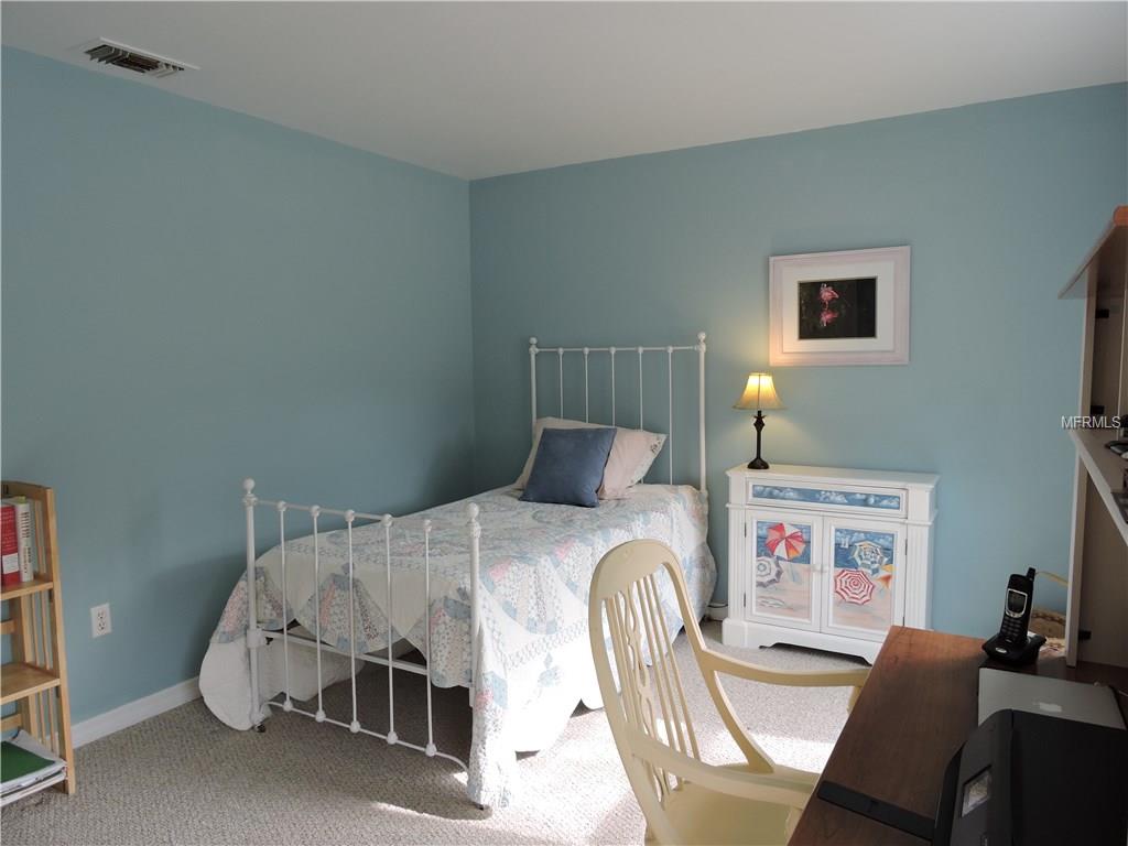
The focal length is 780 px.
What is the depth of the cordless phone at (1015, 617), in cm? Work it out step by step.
Edges: (1033, 567), (997, 663)
Actual size parallel to the image plane ≈ 22.3 cm
Apparent size = √((1033 − 997)² + (663 − 567)²) = 103 px
Depth = focal length × actual size ÷ apparent size = 780 × 22.3 ÷ 103 = 168.9 cm
